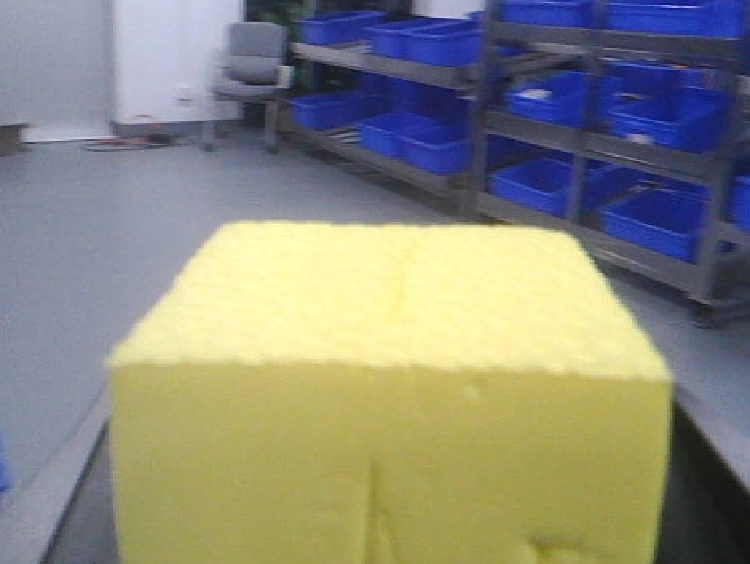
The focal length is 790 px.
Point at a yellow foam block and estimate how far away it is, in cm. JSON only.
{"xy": [393, 400], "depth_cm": 7.1}
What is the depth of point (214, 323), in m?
0.078
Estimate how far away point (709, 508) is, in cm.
8.9
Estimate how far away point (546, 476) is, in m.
0.073
